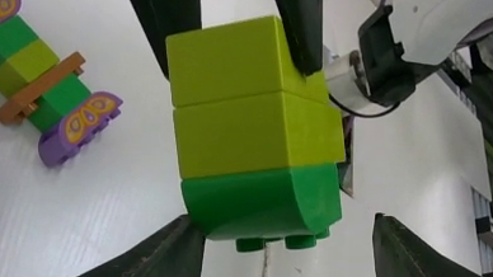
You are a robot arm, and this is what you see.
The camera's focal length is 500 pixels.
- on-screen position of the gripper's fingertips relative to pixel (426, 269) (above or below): above
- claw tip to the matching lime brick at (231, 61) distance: 2 inches
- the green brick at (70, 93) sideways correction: 6 inches to the left
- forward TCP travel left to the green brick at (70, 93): 7 inches
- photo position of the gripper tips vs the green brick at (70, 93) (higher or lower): lower
